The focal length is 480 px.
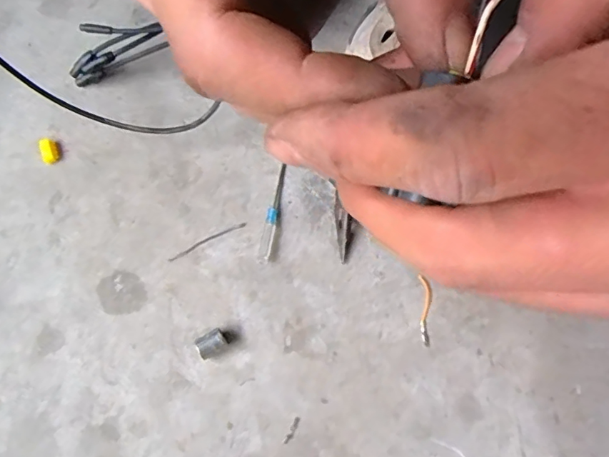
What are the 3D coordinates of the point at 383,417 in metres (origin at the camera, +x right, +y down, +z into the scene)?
(0.066, 0.160, 0.411)

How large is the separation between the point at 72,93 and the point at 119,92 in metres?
0.046

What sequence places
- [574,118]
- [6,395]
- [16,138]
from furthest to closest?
[16,138]
[6,395]
[574,118]

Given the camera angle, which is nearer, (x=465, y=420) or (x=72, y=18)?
(x=465, y=420)

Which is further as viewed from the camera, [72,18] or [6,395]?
[72,18]

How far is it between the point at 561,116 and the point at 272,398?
378 millimetres

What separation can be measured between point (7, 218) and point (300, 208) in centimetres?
27.4

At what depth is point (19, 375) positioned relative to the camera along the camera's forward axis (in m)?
0.398

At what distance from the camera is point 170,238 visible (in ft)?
1.433

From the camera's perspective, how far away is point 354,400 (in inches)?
16.27

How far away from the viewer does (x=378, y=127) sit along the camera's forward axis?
0.087m

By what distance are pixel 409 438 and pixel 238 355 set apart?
6.26 inches

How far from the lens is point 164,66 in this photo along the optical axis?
18.95 inches

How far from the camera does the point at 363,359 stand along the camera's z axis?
0.422 metres

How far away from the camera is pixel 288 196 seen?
0.458 m

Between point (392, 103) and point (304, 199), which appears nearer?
point (392, 103)

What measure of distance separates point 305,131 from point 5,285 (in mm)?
422

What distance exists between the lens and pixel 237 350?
41.5cm

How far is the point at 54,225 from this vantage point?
43.2 cm

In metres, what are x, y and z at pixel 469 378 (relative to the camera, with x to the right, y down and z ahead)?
(0.142, 0.129, 0.423)

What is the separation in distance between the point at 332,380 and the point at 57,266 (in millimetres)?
266

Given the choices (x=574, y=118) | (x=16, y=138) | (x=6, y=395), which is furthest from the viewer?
(x=16, y=138)

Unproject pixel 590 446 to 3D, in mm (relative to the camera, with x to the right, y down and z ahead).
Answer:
(238, 183, 416)
